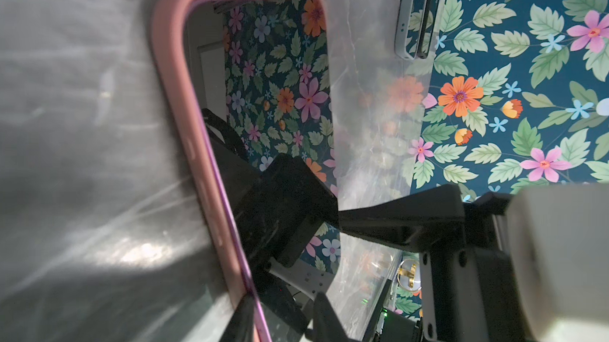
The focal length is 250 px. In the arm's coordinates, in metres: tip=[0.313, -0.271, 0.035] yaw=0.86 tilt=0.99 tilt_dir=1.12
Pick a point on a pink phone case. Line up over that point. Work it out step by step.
Pink phone case: pixel (172, 77)
Spot straight below the gripper: (266, 299)
Error right in the picture ≈ -0.028 m
Error up in the picture ≈ 0.078 m
Picture right, in the arm's axes = (cos(yaw), sin(yaw)) = (cos(0.86), sin(0.86)) = (0.652, 0.758)
Picture up, in the arm's axes = (-sin(yaw), cos(yaw)) = (-0.758, 0.652)
Move = error right × picture right + error up × picture up = -0.028 × (0.652, 0.758) + 0.078 × (-0.758, 0.652) = (-0.077, 0.030) m
New position = tip + move = (0.313, -0.271) + (-0.077, 0.030) = (0.236, -0.241) m
Distance to move = √((-0.077)² + 0.030²) = 0.083 m
Lined up before the move (within 0.02 m)? 0.083 ≥ 0.02, so no
